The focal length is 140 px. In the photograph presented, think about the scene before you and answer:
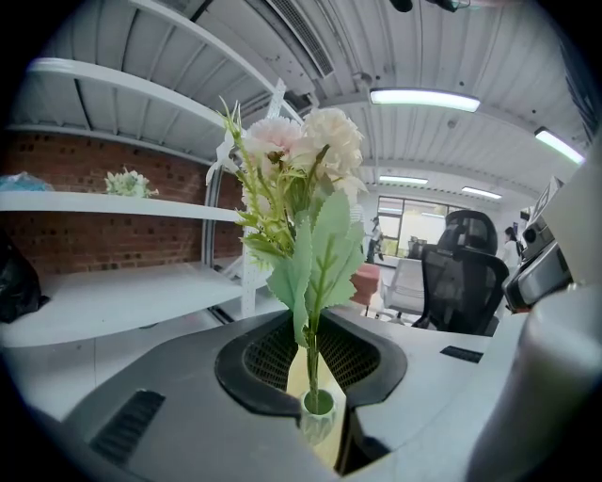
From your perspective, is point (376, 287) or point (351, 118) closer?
point (376, 287)

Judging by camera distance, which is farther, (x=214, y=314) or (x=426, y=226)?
(x=426, y=226)

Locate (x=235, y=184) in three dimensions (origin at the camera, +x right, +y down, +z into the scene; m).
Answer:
(-0.677, -0.548, 1.279)

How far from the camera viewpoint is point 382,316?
5.255 ft

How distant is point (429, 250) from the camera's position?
1.981 ft

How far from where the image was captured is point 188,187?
91.3 centimetres

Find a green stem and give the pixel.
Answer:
(311, 362)

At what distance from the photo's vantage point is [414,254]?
3.444 m

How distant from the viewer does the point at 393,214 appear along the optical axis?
480.6 cm

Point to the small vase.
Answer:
(318,418)

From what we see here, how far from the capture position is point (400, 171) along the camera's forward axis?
10.166ft

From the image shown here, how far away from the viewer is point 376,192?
495.2 cm

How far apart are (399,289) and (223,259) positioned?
1.734 meters

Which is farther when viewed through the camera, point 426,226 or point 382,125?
point 426,226

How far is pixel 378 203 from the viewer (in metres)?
4.988

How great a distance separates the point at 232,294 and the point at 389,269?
5.132 metres

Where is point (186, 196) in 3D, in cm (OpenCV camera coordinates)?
(-93.1, -35.0, 91.8)

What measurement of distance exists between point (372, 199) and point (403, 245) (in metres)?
2.098

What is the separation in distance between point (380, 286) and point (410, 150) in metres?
2.894
